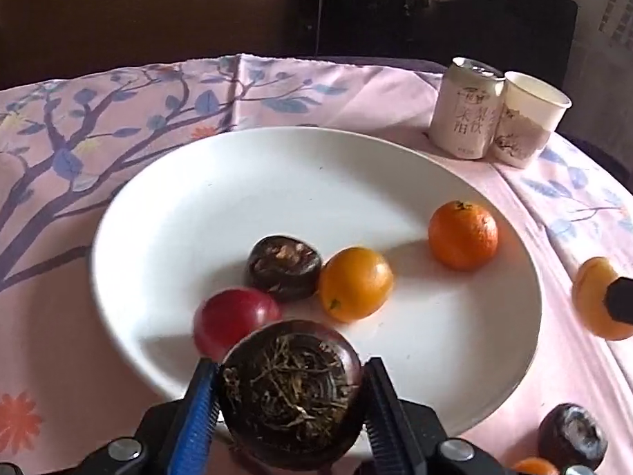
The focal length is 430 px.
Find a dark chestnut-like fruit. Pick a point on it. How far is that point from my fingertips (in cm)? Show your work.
Where the fingertips would meet: at (288, 376), depth ~ 13.1 cm
Dark chestnut-like fruit: at (293, 376), depth ~ 10.6 cm
Ahead = object depth - fingertip depth = 10.6 - 13.1 = -2.5 cm
Right of the fingertips ~ 0.1 cm
Down from the fingertips ~ -0.6 cm
Distance = sqrt(ahead**2 + right**2 + down**2) = sqrt((-2.5)**2 + 0.1**2 + (-0.6)**2) = 2.6 cm
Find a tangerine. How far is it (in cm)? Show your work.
Pixel: (358, 279)
Opposite edges: (322, 306), (386, 260)
Apparent size = sqrt((386 - 322)**2 + (306 - 260)**2) = 79 px
Actual size ~ 4.1 cm
Depth = focal length * actual size / apparent size = 430 * 4.1 / 79 = 22.3 cm
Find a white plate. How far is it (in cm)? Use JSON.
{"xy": [454, 339], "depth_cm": 22.2}
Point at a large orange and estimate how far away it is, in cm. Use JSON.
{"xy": [461, 232], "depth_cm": 24.1}
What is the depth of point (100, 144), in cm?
35.2
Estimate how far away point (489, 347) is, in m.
0.21
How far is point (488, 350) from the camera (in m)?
0.21
